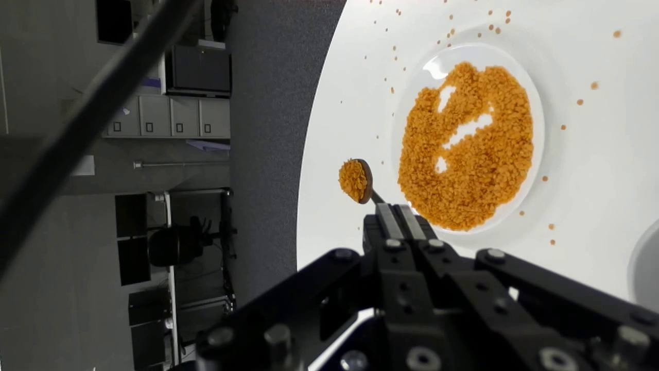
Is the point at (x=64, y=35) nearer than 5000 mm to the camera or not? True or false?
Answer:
true
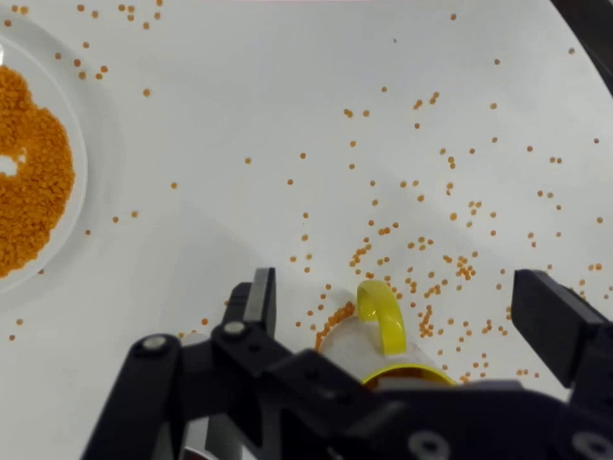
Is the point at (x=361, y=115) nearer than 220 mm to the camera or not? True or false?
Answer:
false
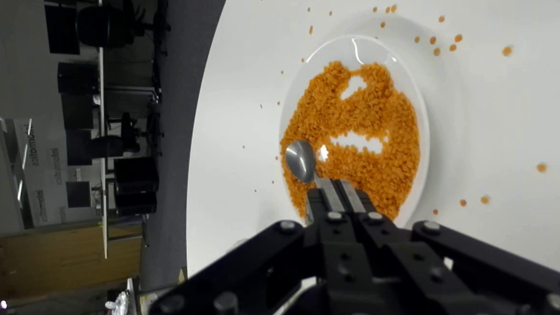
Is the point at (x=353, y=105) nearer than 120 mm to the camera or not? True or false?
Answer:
false
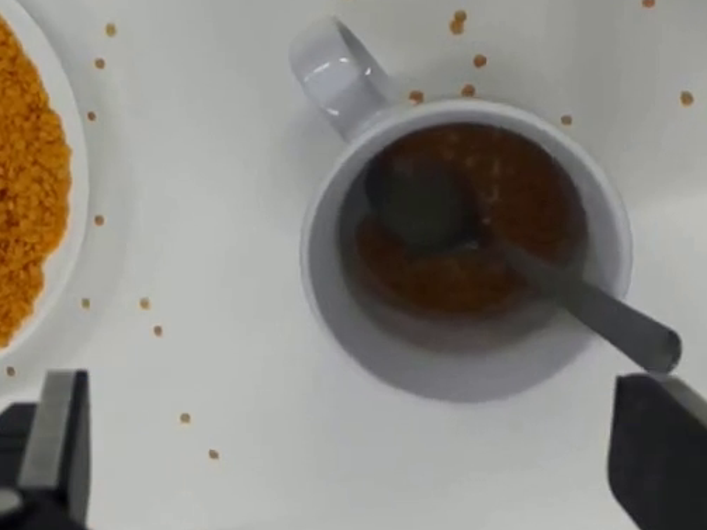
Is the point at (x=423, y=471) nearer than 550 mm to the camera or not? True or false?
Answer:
true
